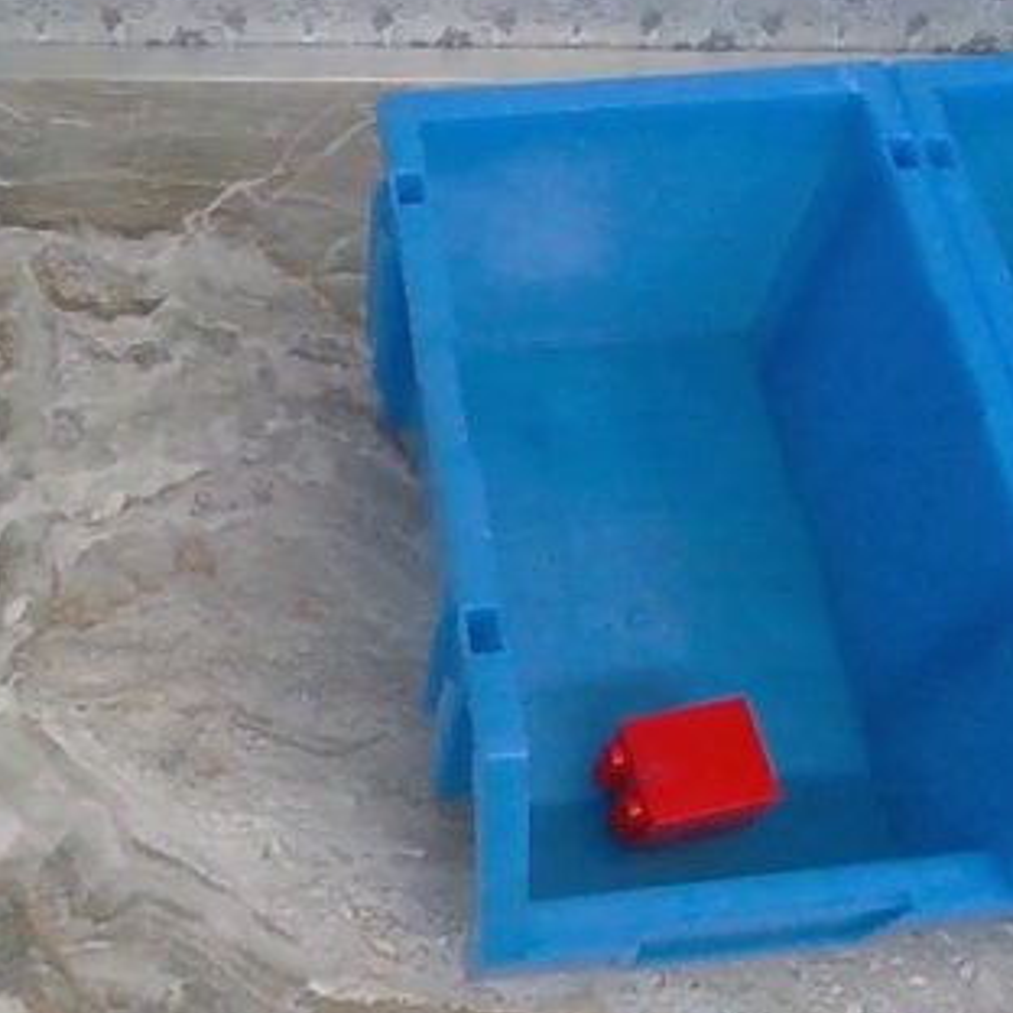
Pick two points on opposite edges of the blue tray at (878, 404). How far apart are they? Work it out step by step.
True span ≈ 24.4 cm
Opposite edges: (859, 65), (911, 921)
Apparent span = √((911 - 859)² + (921 - 65)²) = 858 px
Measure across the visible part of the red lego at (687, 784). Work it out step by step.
True span ≈ 3.6 cm
Opposite edges: (670, 713), (701, 836)
Apparent span = √((701 - 670)² + (836 - 713)²) = 127 px
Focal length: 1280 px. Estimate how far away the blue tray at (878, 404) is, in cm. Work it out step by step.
Distance from the camera = focal length · true span / apparent span = 1280 · 24.4 / 858 = 36.4 cm
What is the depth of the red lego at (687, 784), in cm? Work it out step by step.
Distance from the camera = focal length · true span / apparent span = 1280 · 3.6 / 127 = 36.3 cm
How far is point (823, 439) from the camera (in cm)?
41.5
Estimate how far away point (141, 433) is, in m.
0.450
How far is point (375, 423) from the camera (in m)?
0.452
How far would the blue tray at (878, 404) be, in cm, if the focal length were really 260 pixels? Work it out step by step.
Distance from the camera = focal length · true span / apparent span = 260 · 24.4 / 858 = 7.4 cm
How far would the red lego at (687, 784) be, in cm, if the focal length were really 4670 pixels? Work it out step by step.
Distance from the camera = focal length · true span / apparent span = 4670 · 3.6 / 127 = 132.4 cm
